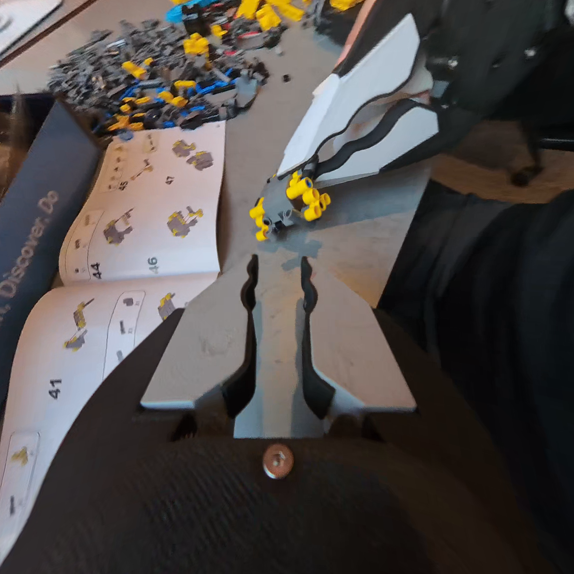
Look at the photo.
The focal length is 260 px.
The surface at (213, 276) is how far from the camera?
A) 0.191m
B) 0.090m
A
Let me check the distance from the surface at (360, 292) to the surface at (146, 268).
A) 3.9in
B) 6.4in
B
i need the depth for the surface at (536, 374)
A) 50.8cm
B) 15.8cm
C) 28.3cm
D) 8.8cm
B
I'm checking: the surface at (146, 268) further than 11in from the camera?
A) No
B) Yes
A
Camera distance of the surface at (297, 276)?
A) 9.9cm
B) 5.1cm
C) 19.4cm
C
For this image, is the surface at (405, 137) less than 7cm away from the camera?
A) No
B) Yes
A
